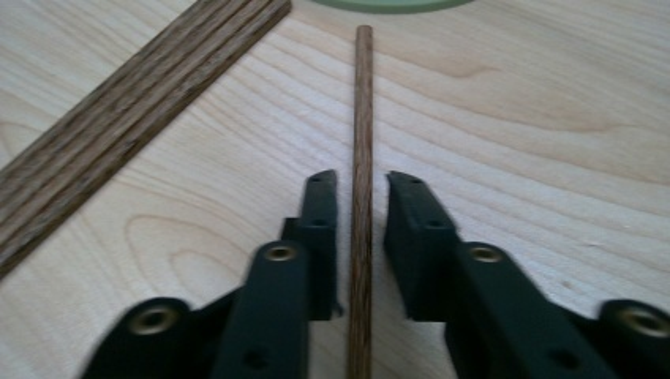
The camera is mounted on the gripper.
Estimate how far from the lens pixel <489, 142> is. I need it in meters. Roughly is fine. 0.13 m
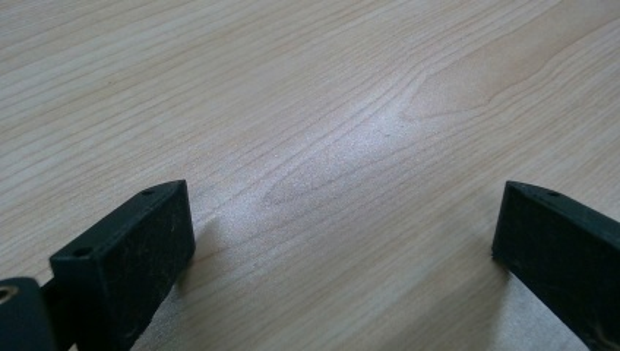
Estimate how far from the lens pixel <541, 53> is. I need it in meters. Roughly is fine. 0.13 m
